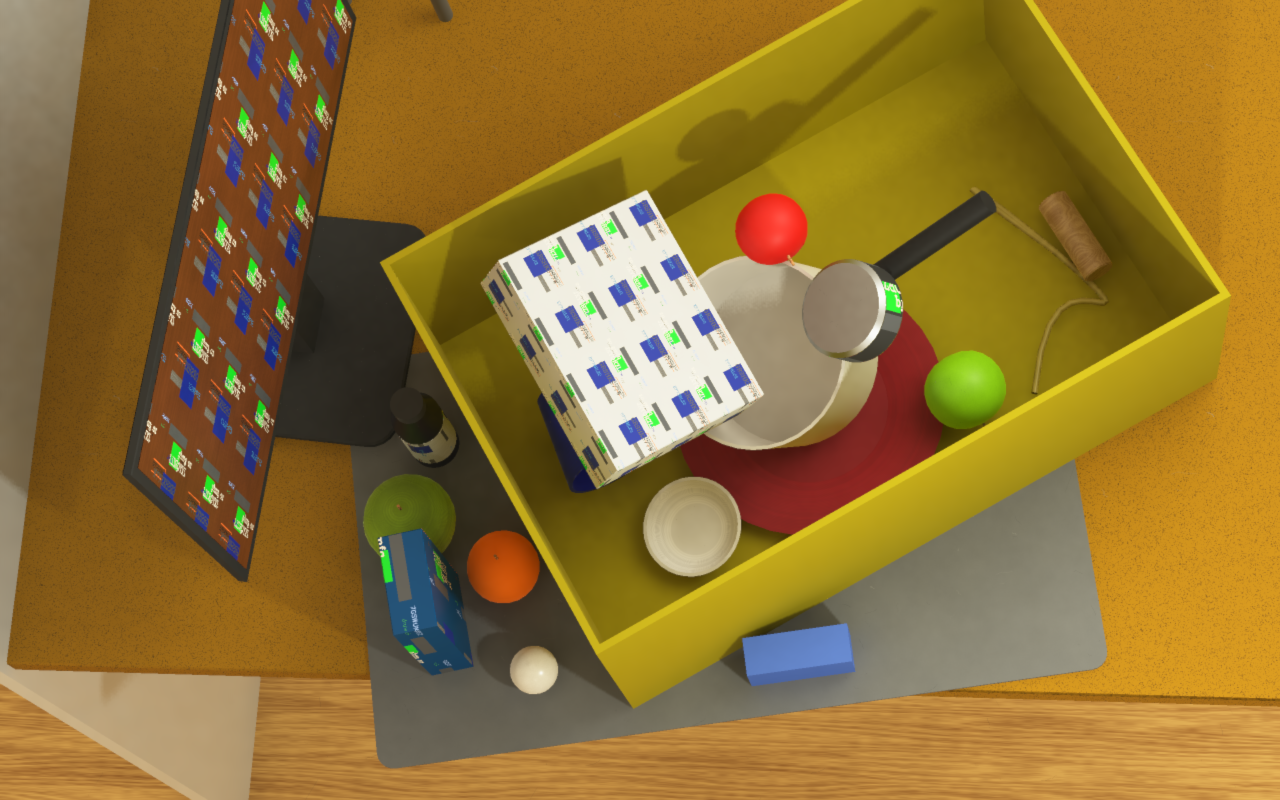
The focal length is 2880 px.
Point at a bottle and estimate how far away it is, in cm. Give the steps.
Pixel: (423, 427)
Edges: (402, 440), (443, 413)
Apparent size = √((443 - 402)² + (440 - 413)²) = 49 px
Actual size ≈ 4.4 cm
Depth = focal length × actual size / apparent size = 2880 × 4.4 / 49 = 258.6 cm
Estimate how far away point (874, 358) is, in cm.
255.8
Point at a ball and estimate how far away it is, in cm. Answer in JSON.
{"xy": [534, 669], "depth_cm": 254.3}
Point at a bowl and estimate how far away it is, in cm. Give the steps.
Pixel: (692, 526)
Edges: (692, 477), (692, 575)
Apparent size = 575 - 477 = 98 px
Actual size ≈ 8.8 cm
Depth = focal length × actual size / apparent size = 2880 × 8.8 / 98 = 258.6 cm
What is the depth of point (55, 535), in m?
2.691
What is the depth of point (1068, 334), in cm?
261.1
